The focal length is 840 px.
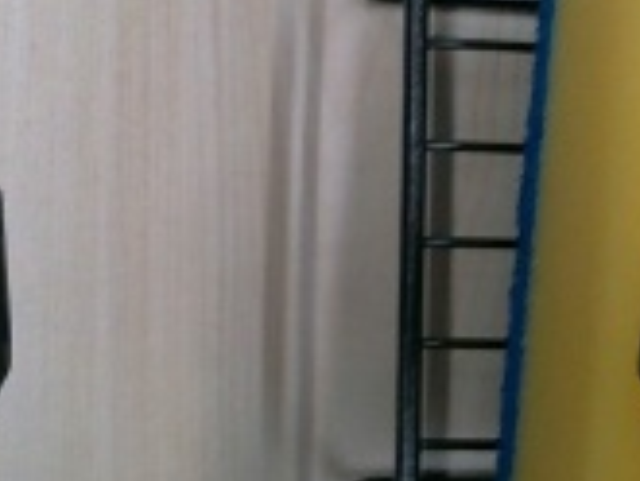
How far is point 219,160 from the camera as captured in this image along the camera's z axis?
0.581ft

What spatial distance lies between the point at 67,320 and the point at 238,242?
39 millimetres

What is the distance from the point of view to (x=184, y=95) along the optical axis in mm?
175

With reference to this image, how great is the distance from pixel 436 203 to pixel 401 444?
0.201 feet

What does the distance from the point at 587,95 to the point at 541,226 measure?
2.3cm

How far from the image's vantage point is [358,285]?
183 millimetres

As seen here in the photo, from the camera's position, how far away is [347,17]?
18.0 centimetres

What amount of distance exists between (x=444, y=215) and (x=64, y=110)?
3.32 inches

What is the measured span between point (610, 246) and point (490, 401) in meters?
0.074

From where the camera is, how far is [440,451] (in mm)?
187

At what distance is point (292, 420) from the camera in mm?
182

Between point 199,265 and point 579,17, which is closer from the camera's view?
point 579,17

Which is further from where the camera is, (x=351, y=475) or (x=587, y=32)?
(x=351, y=475)

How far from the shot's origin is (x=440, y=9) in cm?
18.3

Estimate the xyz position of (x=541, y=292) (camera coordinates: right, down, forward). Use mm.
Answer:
(35, 8, 139)

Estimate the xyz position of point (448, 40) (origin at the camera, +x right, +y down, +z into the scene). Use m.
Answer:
(0.027, -0.043, 0.182)

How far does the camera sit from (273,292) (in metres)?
0.180

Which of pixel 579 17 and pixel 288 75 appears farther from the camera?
pixel 288 75

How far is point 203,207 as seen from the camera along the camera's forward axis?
177 mm

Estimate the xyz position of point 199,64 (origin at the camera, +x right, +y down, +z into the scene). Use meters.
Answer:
(-0.026, -0.038, 0.176)
